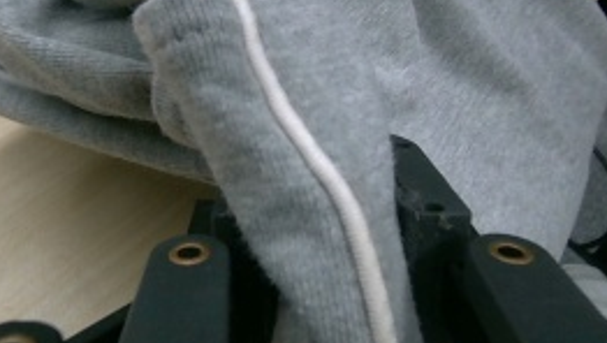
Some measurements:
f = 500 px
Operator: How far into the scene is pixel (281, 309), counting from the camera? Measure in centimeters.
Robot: 7.8 centimeters
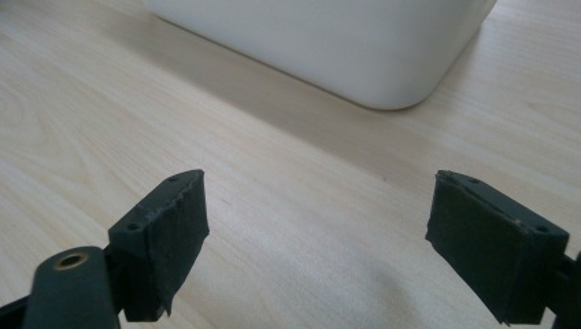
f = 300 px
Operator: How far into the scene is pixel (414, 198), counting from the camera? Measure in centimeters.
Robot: 14.5 centimeters
